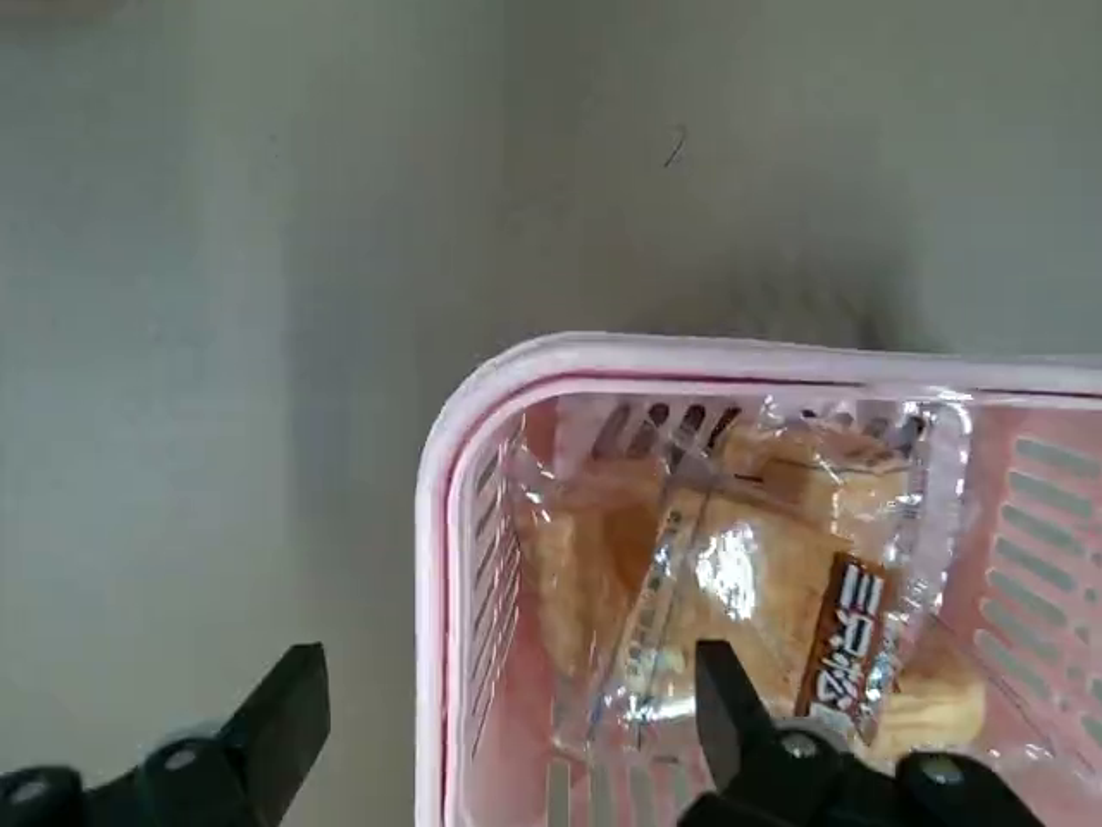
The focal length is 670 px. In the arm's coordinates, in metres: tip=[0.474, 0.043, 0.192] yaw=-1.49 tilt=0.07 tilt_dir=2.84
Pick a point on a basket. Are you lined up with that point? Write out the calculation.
Basket: at (1027, 572)
Going straight down, the gripper lands at: (542, 489)
Gap right in the picture ≈ 0.214 m
Gap up in the picture ≈ -0.040 m
Picture right, in the arm's axes = (cos(yaw), sin(yaw)) = (cos(-1.49), sin(-1.49)) = (0.081, -0.997)
Picture up, in the arm's axes = (-sin(yaw), cos(yaw)) = (0.997, 0.081)
Move = gap right × picture right + gap up × picture up = 0.214 × (0.081, -0.997) + (-0.040) × (0.997, 0.081) = (-0.023, -0.217) m
New position = tip + move = (0.474, 0.043) + (-0.023, -0.217) = (0.451, -0.174) m
Distance to move = √((-0.023)² + (-0.217)²) = 0.218 m
Lined up (within 0.02 m)? 0.218 ≥ 0.02, so no
